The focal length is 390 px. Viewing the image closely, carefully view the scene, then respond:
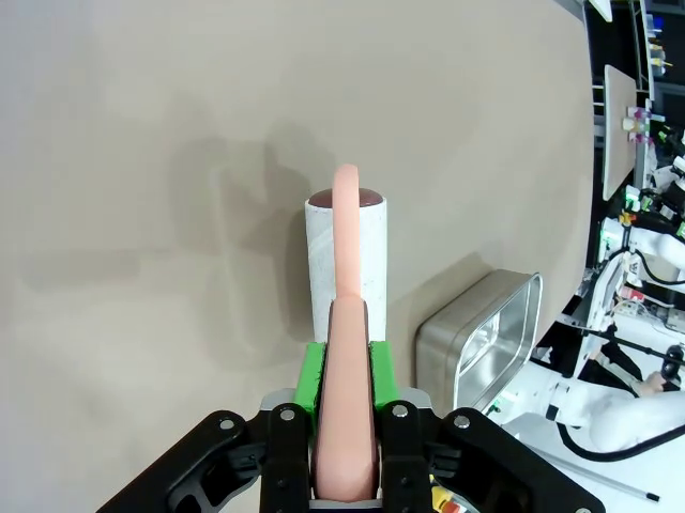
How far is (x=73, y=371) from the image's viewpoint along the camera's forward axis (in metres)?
0.158

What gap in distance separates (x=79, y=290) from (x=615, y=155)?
1963 millimetres

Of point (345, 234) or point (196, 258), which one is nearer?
point (345, 234)

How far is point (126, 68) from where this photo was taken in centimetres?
14.6

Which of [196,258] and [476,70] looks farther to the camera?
[476,70]

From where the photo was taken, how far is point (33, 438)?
0.143 m

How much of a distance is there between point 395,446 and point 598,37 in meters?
4.750

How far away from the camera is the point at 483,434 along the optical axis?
94mm

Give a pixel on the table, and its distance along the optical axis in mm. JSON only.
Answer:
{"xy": [130, 160], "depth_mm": 160}

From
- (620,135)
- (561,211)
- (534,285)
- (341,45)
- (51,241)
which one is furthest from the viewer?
(620,135)

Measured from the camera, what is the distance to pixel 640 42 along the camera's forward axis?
2623 millimetres

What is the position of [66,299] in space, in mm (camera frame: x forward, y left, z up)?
(151, 129, -18)

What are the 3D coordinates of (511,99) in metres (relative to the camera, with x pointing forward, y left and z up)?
(0.387, -0.194, 0.185)

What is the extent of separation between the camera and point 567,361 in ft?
5.868

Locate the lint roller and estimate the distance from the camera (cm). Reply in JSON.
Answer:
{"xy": [345, 258], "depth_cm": 16.9}

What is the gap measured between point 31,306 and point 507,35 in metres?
0.489

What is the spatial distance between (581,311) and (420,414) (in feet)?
6.683

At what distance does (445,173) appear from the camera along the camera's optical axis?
1.072 ft

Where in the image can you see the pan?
[482,337]

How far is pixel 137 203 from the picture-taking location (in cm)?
16.7
